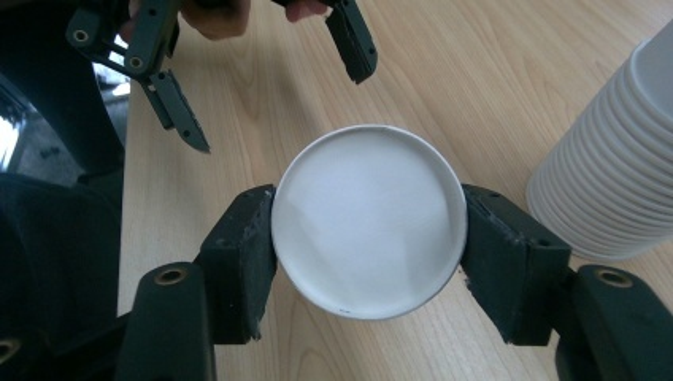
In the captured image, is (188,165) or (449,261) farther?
(188,165)

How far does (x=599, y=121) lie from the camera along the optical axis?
0.517 ft

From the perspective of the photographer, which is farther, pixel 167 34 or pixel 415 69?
pixel 415 69

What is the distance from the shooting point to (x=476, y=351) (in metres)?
0.176

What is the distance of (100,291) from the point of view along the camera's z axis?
9.93 inches

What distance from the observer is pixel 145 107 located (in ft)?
0.924

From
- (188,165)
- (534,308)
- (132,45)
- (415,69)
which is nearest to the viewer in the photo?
(534,308)

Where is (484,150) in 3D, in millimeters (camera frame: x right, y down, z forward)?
(106, -28, 244)

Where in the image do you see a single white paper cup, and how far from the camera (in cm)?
[369,230], 9.2 cm

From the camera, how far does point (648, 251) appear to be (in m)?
0.201

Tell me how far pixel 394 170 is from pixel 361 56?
10.8 centimetres

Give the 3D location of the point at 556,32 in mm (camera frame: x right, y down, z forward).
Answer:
(201, -144, 312)

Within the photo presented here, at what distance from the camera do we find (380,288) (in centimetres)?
9.0

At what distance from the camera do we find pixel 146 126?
27.0 cm

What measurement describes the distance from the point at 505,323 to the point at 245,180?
0.193 m

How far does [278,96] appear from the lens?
28.0cm

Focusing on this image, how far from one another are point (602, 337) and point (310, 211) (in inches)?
2.57

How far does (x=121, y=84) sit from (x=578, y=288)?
53.76 inches
